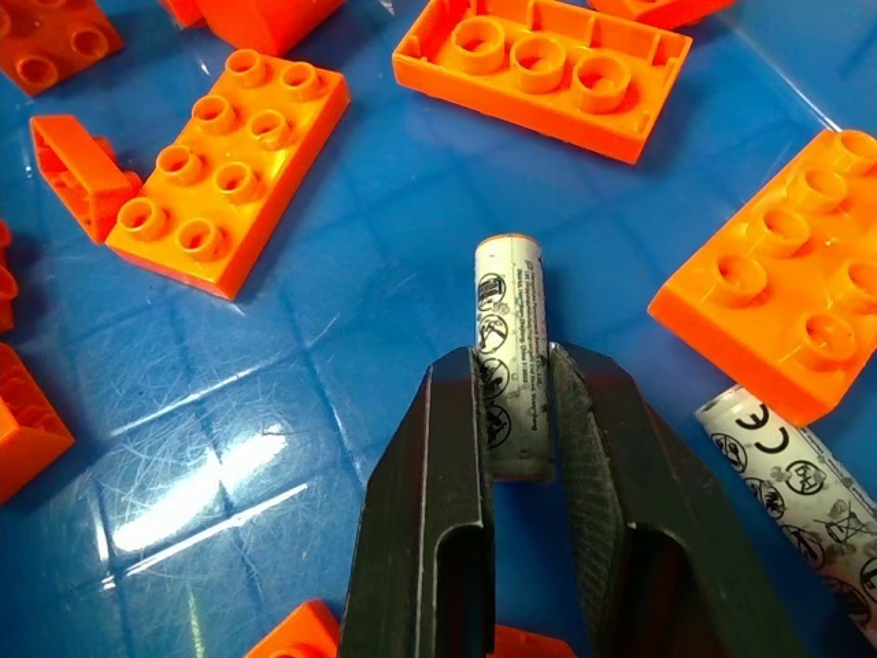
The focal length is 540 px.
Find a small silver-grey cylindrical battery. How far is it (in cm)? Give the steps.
Position in the image: (510, 294)
Opposite edges: (479, 360), (547, 356)
Size in the image = √((547 - 479)² + (360 - 356)²) = 68 px
Actual size ≈ 1.2 cm
Depth = focal length × actual size / size in the image = 540 × 1.2 / 68 = 9.5 cm
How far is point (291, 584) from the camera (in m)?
0.10
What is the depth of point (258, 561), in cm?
10.0
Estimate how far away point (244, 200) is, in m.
0.12
